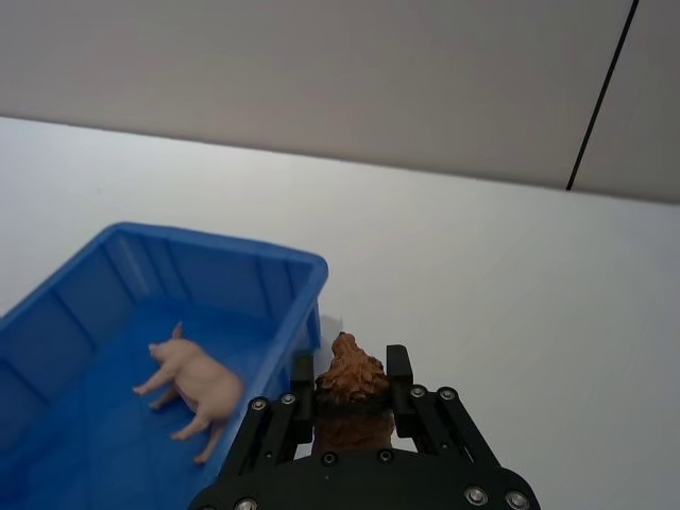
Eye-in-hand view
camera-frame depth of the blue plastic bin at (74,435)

266 mm

